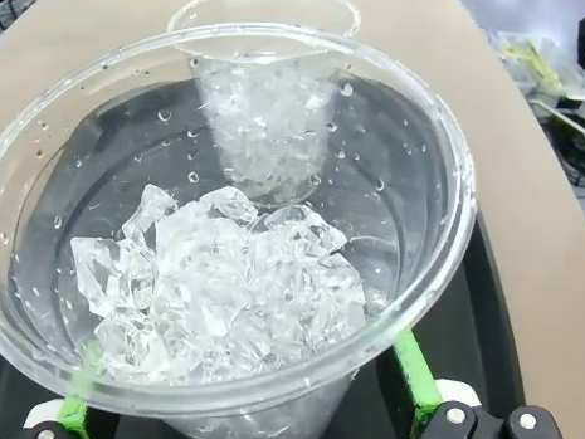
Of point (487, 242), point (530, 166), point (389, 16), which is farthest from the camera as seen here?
point (389, 16)

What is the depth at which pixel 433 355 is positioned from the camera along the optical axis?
0.206 m

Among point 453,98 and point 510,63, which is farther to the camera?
point 510,63

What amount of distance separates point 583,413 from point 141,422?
216mm

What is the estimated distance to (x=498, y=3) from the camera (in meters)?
2.503

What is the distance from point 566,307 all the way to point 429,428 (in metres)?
0.189

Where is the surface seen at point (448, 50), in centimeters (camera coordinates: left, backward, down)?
(-16.0, -42.5, -17.2)

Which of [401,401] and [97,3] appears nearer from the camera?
[401,401]

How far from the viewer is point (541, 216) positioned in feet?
0.890

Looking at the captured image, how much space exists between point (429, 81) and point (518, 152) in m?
0.110

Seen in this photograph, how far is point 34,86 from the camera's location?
0.404 meters

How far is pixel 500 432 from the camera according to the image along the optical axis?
0.281 feet

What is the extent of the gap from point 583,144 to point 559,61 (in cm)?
43.4

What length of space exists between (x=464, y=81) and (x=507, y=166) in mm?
118

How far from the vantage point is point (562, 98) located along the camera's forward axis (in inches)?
65.16

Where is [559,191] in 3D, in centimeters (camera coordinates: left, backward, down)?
(-19.1, -28.7, -2.1)

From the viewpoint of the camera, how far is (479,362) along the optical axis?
0.660 feet

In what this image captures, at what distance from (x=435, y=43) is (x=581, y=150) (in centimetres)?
156.1

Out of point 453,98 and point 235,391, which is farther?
point 453,98

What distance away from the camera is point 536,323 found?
0.219 m

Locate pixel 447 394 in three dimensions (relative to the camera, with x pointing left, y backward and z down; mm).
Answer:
(-38, -101, 42)

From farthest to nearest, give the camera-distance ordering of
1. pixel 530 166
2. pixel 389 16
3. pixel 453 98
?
pixel 389 16 → pixel 453 98 → pixel 530 166

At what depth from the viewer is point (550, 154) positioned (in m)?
0.315
